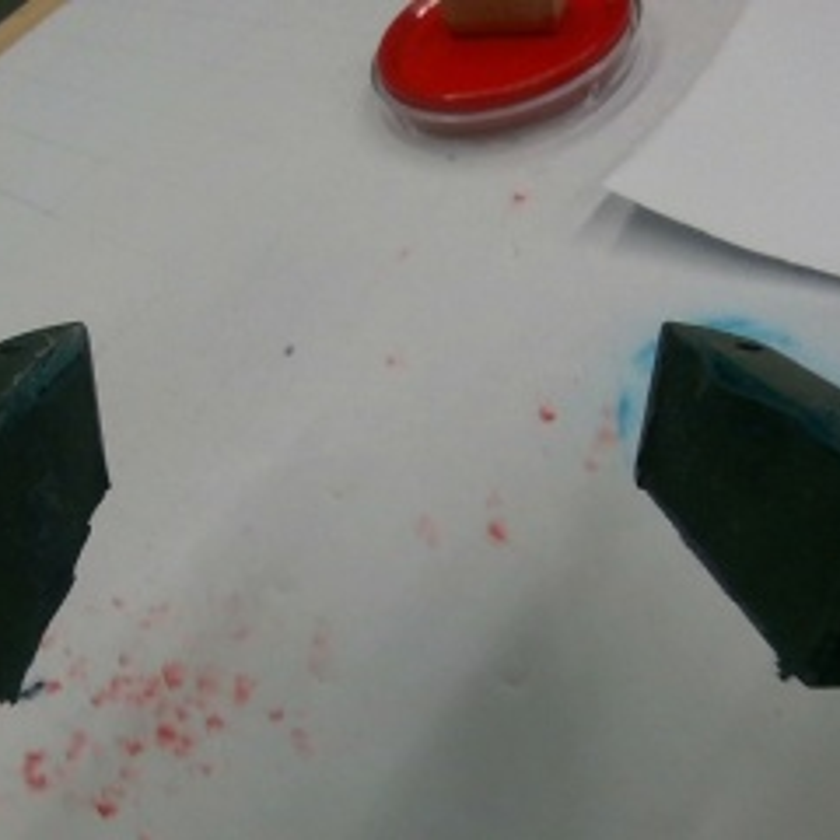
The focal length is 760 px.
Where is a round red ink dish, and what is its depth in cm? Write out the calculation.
Location: (460, 82)
Opposite edges: (376, 68), (628, 68)
Size in pixels = 628 - 376 = 252 px
Physical size ≈ 7.3 cm
Depth = focal length × physical size / size in pixels = 760 × 7.3 / 252 = 22.0 cm
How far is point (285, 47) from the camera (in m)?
0.291
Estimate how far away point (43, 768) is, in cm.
15.2
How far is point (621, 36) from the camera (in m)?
0.208
